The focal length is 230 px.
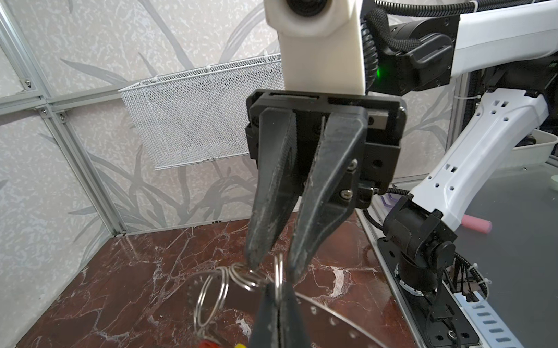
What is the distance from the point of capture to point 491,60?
245 mm

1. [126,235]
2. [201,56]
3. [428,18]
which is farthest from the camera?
[126,235]

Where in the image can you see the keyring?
[210, 299]

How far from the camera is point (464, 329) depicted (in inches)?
13.08

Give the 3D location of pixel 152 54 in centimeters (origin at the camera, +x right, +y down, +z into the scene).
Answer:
(-30.0, -26.6, 54.1)

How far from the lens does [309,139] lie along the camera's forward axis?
0.143 metres

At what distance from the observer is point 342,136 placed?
117 mm

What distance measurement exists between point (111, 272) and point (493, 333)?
74.3 centimetres

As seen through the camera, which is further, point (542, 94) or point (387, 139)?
point (542, 94)

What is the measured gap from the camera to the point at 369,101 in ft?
0.446

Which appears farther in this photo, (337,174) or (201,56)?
(201,56)

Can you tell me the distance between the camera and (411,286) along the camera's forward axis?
1.244ft

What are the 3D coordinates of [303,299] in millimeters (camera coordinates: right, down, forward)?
(34, 161, 323)

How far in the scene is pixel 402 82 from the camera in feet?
0.669

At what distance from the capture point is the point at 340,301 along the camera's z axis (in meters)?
0.408

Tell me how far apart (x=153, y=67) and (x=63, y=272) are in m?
0.519

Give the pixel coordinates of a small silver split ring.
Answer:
[278,271]

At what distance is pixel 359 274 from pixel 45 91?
81.7cm

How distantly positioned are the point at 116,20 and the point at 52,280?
0.588 metres
